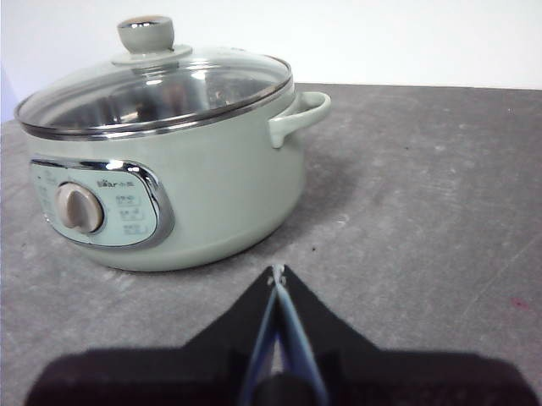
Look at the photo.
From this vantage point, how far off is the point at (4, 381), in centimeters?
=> 25.8
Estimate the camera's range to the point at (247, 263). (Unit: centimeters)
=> 33.8
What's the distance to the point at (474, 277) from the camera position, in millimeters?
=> 296
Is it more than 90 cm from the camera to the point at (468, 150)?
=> No.
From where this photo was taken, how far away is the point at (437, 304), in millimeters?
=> 277
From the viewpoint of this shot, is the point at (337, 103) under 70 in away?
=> Yes.
